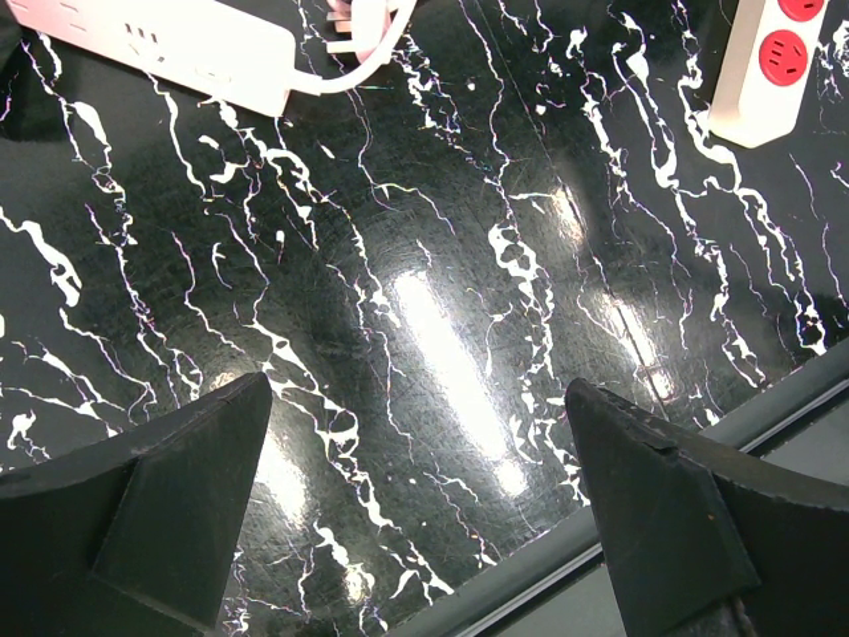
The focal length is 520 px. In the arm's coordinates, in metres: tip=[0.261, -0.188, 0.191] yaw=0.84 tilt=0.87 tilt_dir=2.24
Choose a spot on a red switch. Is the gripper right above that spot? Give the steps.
Red switch: at (783, 49)
Going straight down, the gripper lands at: (366, 351)
Error right in the picture ~ 0.269 m
Error up in the picture ~ 0.201 m
Picture right, in the arm's axes = (cos(yaw), sin(yaw)) = (cos(0.84), sin(0.84)) = (0.667, 0.745)
Picture up, in the arm's axes = (-sin(yaw), cos(yaw)) = (-0.745, 0.667)
Move = error right * picture right + error up * picture up = 0.269 * (0.667, 0.745) + 0.201 * (-0.745, 0.667) = (0.030, 0.334) m
Goal = tip + move = (0.261, -0.188) + (0.030, 0.334) = (0.291, 0.146) m
Distance to move = sqrt(0.030**2 + 0.334**2) = 0.335 m
Lined up (within 0.02 m)? 0.335 >= 0.02, so no
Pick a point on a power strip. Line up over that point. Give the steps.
Power strip: at (756, 106)
Going straight down, the gripper lands at: (366, 351)
Error right in the picture ~ 0.253 m
Error up in the picture ~ 0.164 m
Picture right, in the arm's axes = (cos(yaw), sin(yaw)) = (cos(0.84), sin(0.84)) = (0.667, 0.745)
Picture up, in the arm's axes = (-sin(yaw), cos(yaw)) = (-0.745, 0.667)
Move = error right * picture right + error up * picture up = 0.253 * (0.667, 0.745) + 0.164 * (-0.745, 0.667) = (0.047, 0.298) m
Goal = tip + move = (0.261, -0.188) + (0.047, 0.298) = (0.308, 0.110) m
Distance to move = sqrt(0.047**2 + 0.298**2) = 0.302 m
Lined up already (within 0.02 m)? 0.302 >= 0.02, so no
